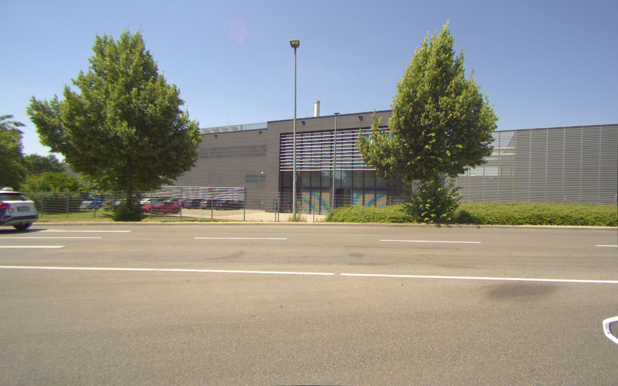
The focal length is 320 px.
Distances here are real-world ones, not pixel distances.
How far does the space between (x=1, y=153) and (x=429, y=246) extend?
2517 cm

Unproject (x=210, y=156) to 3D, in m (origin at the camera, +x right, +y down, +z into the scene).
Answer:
(-16.34, -6.11, 51.42)

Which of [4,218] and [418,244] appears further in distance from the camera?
[4,218]

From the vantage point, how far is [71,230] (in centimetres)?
1089

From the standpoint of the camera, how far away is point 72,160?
55.4ft

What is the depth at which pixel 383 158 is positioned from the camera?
14656 mm

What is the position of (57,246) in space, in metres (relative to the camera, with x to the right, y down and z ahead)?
(-6.38, 1.24, 7.96)

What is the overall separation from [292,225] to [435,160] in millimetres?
7002

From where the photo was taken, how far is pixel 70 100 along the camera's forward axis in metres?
14.6

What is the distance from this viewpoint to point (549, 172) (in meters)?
29.2

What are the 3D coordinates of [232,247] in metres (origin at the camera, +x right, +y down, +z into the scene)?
(-2.04, 1.30, 8.23)

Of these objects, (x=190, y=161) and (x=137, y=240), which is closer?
(x=137, y=240)

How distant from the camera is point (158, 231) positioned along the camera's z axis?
35.7 ft

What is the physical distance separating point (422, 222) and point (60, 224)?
1478 centimetres

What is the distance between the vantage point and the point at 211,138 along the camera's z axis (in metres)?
51.5

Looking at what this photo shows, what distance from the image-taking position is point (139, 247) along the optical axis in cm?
804

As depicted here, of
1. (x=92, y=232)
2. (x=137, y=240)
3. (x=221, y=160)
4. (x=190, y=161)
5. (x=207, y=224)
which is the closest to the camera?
(x=137, y=240)

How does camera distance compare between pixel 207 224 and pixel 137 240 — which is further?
pixel 207 224

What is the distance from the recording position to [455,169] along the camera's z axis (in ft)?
49.7

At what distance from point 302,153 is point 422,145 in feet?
84.5

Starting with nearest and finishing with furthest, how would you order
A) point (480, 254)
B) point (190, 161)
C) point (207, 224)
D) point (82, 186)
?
point (480, 254) < point (207, 224) < point (190, 161) < point (82, 186)

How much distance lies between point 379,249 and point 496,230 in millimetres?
5965

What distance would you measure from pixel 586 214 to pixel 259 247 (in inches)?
692
